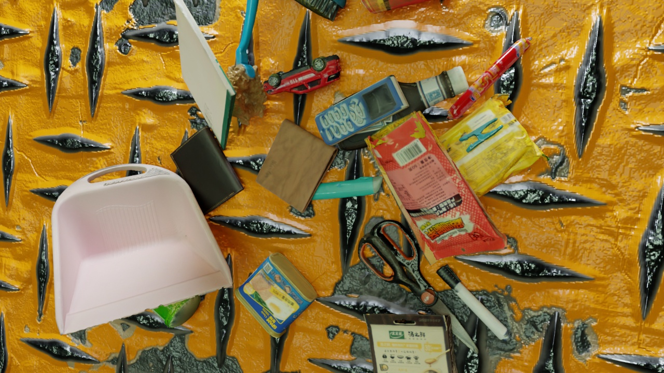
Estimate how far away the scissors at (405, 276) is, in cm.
68.0
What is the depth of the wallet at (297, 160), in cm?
73.1
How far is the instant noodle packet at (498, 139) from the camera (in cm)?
63.8
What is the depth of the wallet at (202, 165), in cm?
78.4
